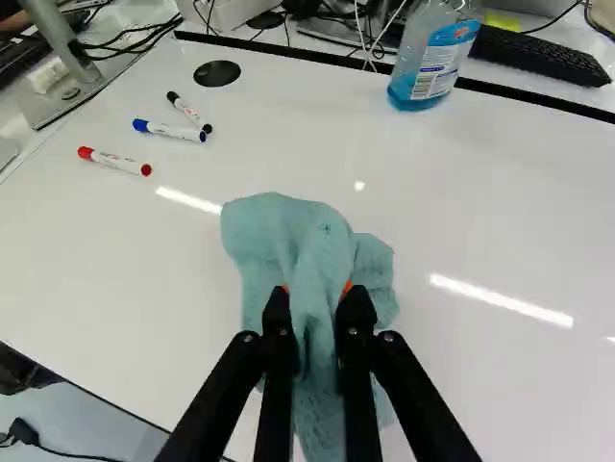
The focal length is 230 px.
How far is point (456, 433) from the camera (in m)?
0.081
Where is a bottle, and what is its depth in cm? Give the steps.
Position in the image: (436, 55)
Edges: (400, 45), (462, 63)
Size in pixels = √((462 - 400)² + (63 - 45)²) = 65 px
True size ≈ 9.7 cm
Distance = focal length × true size / size in pixels = 230 × 9.7 / 65 = 34.3 cm
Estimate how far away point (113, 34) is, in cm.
60.1
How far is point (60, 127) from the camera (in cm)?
37.5
